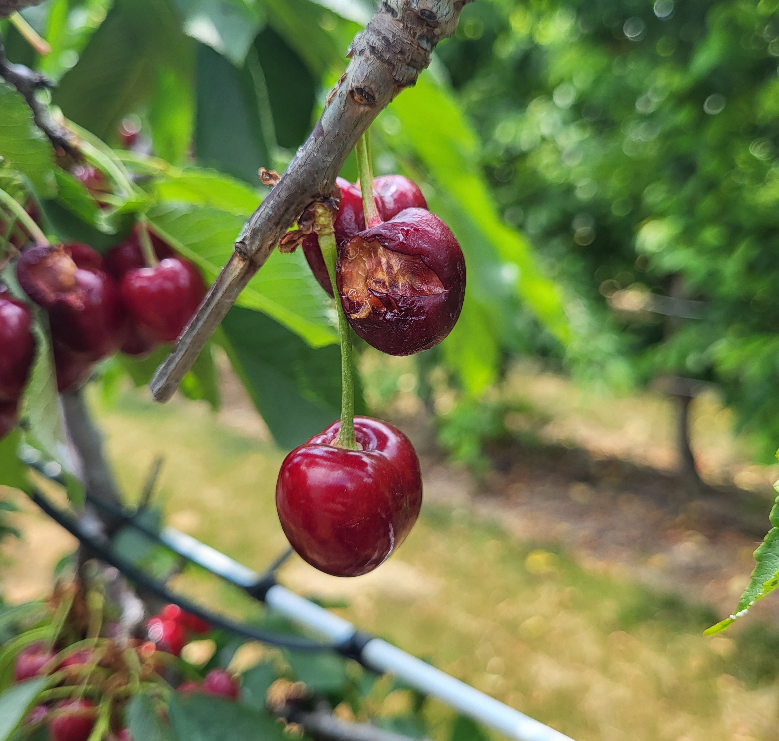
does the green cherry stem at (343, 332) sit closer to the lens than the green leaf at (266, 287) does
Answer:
Yes.
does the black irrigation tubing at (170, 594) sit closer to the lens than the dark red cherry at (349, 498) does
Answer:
No.
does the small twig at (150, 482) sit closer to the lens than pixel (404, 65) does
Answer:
No.
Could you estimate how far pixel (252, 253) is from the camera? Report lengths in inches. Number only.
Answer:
5.3
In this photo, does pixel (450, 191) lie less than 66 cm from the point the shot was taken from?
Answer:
Yes.
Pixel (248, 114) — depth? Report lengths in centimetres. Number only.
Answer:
29.5
